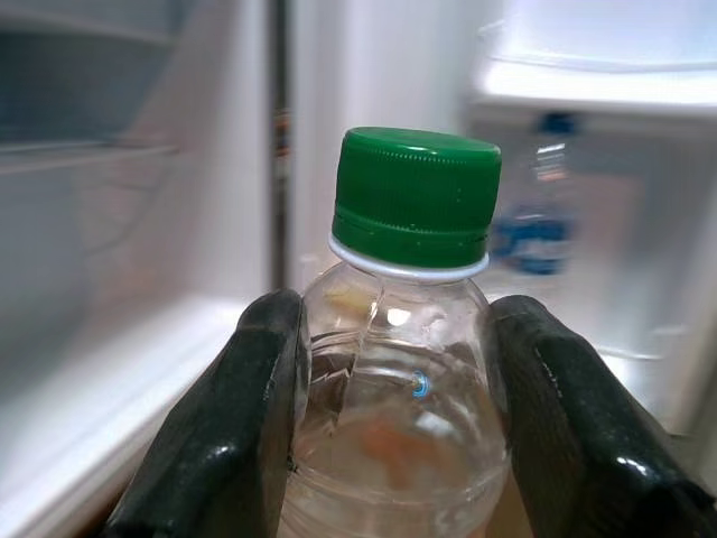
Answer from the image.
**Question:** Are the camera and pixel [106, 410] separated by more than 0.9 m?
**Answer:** No

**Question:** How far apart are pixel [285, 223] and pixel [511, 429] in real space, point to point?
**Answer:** roughly 0.389 m

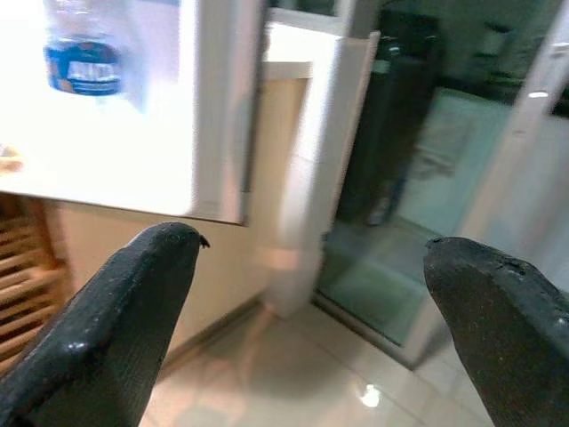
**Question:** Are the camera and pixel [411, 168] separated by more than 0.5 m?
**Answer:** Yes

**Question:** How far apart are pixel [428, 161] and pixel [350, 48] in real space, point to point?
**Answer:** roughly 0.438 m

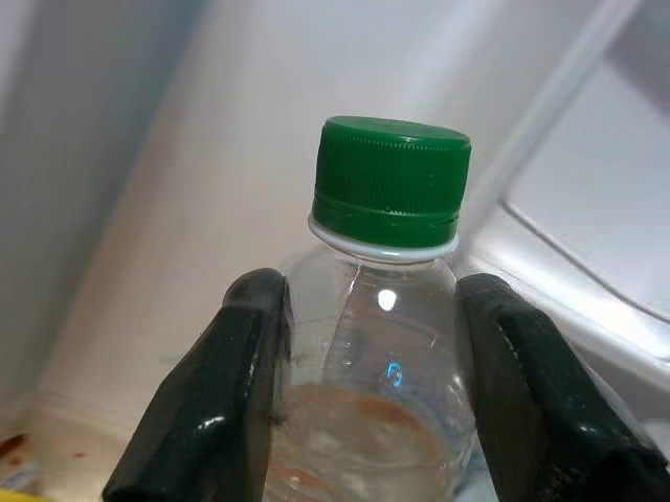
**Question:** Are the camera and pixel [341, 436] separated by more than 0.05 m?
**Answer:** Yes

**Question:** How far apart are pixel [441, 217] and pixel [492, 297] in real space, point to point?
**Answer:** roughly 0.019 m

